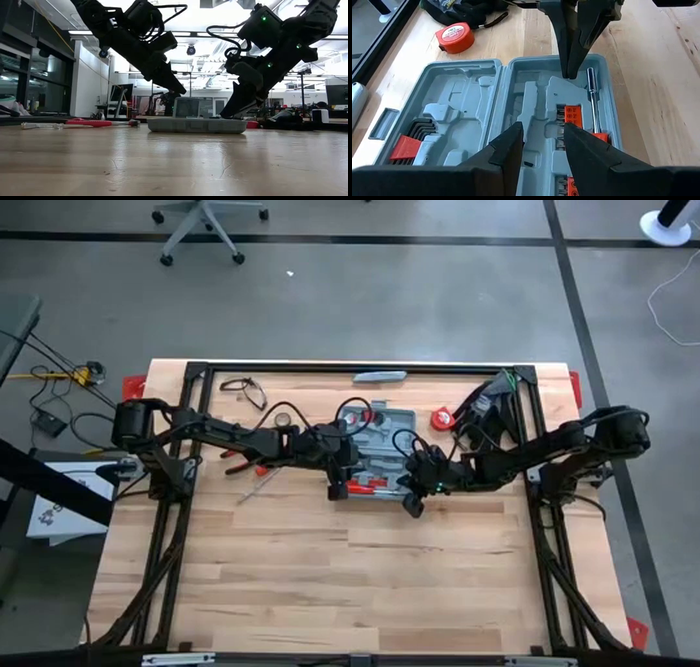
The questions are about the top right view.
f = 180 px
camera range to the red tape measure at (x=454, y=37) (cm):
30
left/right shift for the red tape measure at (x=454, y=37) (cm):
left 13
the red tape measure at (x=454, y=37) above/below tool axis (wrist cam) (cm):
up 5
